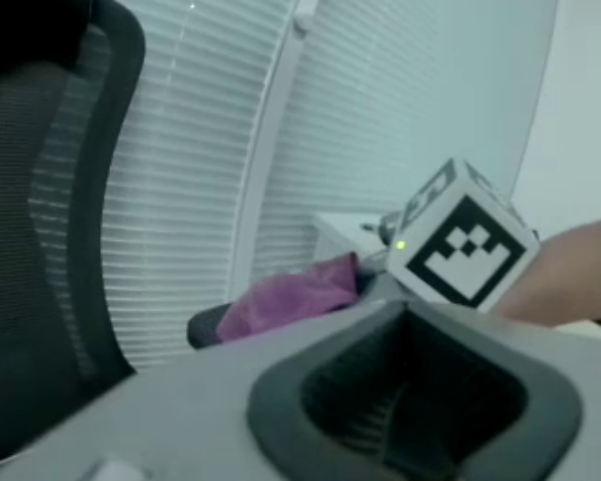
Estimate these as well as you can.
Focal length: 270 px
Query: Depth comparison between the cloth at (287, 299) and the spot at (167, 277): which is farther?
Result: The spot at (167, 277)
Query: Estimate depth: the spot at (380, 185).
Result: 0.646 m
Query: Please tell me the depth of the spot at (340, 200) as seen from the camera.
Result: 0.617 m
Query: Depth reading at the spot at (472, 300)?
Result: 0.134 m
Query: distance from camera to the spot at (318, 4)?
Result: 0.400 m
